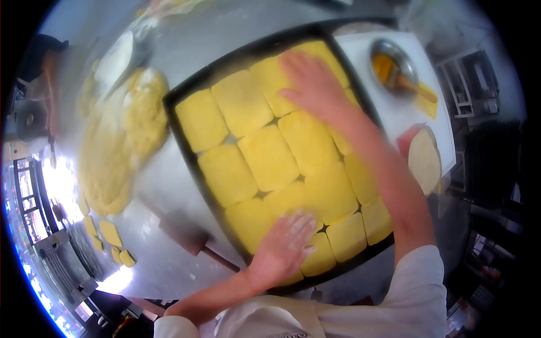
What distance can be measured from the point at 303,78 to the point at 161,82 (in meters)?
0.340

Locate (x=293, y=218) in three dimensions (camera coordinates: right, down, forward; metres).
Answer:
(0.049, 0.101, 0.311)

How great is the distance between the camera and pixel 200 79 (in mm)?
320

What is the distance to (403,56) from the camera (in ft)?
1.152

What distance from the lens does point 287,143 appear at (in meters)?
0.359

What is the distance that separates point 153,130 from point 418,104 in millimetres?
775

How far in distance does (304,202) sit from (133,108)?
46.5 centimetres

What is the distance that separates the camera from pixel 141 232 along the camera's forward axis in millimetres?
410

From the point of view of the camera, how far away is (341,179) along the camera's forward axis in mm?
360

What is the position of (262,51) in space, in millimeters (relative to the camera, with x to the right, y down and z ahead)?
(-12, -245, 318)

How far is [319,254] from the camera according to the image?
1.237 ft

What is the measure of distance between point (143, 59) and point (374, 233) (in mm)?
821

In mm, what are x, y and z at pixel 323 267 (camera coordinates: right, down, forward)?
(148, 272, 382)

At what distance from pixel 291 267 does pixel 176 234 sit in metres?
0.279

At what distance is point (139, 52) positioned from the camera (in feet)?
1.075

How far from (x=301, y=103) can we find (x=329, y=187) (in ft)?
0.616

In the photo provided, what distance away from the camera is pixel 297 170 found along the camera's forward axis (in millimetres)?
363

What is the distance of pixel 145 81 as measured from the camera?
1.029 ft
